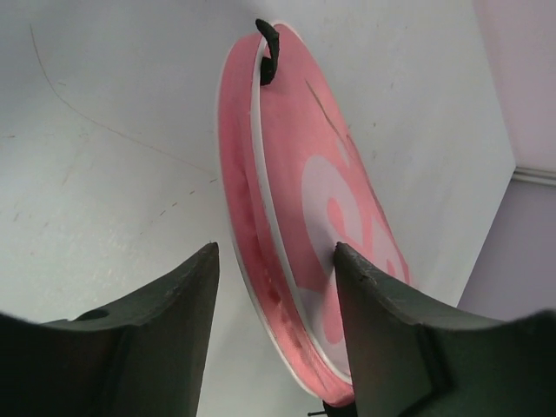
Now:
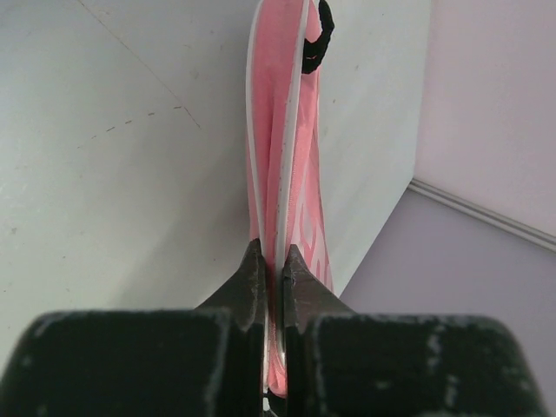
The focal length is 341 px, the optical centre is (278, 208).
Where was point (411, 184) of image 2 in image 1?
[516, 174]
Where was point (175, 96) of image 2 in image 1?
[209, 173]
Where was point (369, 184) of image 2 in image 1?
[451, 189]
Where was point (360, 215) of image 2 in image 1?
[451, 222]
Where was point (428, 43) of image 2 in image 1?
[482, 26]
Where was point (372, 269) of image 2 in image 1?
[487, 277]
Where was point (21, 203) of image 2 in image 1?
[109, 283]
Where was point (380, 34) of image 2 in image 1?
[410, 45]
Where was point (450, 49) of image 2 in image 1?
[510, 25]
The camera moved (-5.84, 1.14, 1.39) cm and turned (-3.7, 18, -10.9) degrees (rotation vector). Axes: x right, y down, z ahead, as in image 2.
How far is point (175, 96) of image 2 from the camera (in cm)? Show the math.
Same point in image 1: (209, 173)
Lens distortion: small
With the camera's turn undone = (209, 173) rotated by (3.7, -18, 10.9) degrees = (97, 120)
Shift in x = 97 - 175 = -78 px
Pixels from centre = 97 - 278 = -181 px
Depth = (focal length × move right - pixels from centre × move ahead) / shift = (341 × (-5.84) - (-181) × 1.39) / (-78) = (-1991.44 - (-251.59)) / (-78) = -1739.85 / (-78) = 22.3 cm
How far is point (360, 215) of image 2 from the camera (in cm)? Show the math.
Same point in image 1: (451, 222)
Lens distortion: small
With the camera's turn undone = (451, 222) rotated by (3.7, -18, 10.9) degrees = (329, 219)
Shift in x = 329 - 360 = -31 px
Pixels from centre = 329 - 278 = 51 px
Depth = (focal length × move right - pixels from centre × move ahead) / shift = (341 × (-5.84) - 51 × 1.39) / (-31) = (-1991.44 - 70.89) / (-31) = -2062.33 / (-31) = 66.5 cm
